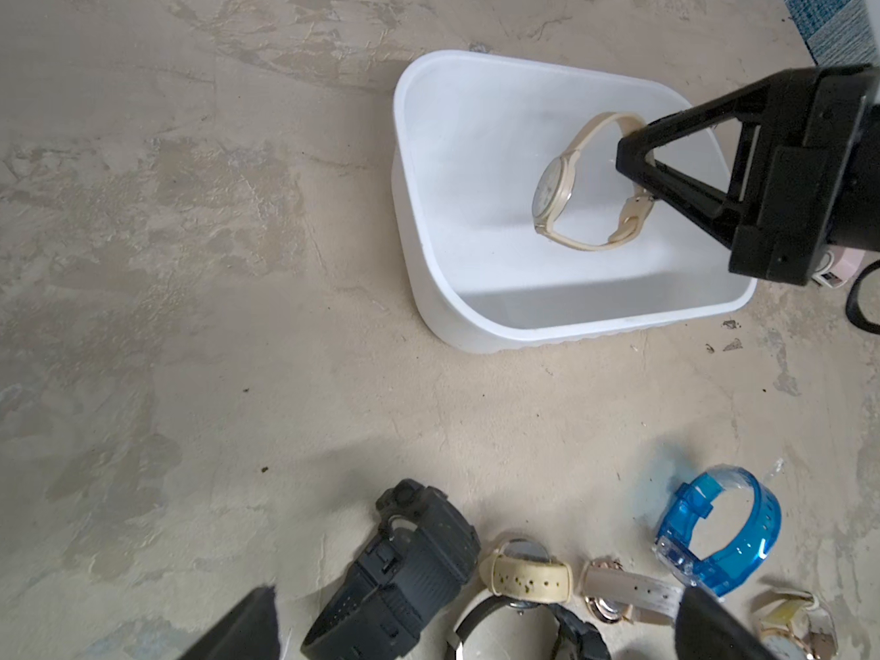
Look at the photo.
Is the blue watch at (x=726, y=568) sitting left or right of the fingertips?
right
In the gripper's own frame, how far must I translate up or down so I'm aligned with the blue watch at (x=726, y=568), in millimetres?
down: 119 mm
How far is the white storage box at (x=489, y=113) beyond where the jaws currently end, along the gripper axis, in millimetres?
262 mm
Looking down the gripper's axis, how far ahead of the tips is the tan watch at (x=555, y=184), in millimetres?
168 mm
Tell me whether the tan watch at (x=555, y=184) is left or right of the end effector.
right
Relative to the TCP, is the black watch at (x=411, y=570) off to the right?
no
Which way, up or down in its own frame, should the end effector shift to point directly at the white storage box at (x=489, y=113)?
up
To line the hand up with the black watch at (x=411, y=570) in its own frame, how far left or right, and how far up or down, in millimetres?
left: 25 mm and down: 53 mm
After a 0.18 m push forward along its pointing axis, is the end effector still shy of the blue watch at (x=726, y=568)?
no
